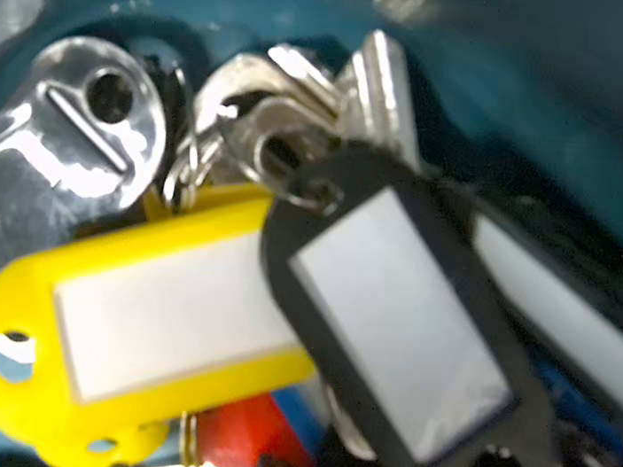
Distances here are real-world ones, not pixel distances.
How much is the distance from point column 294, row 169 to point column 161, row 159? A rough figure will do. -> about 18mm
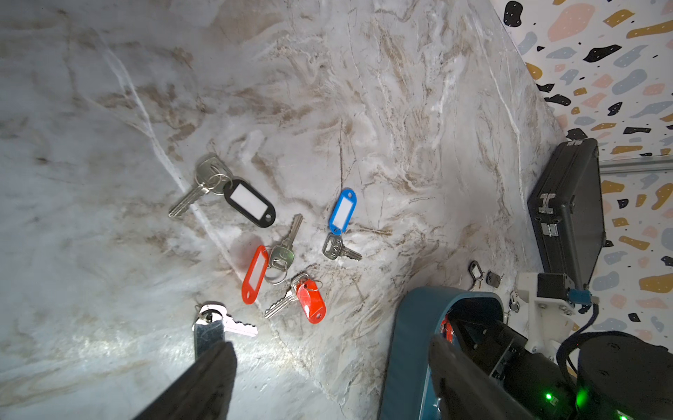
How much is the distance from point column 173, row 372 to point column 570, row 72? A rough figure will do. -> about 768mm
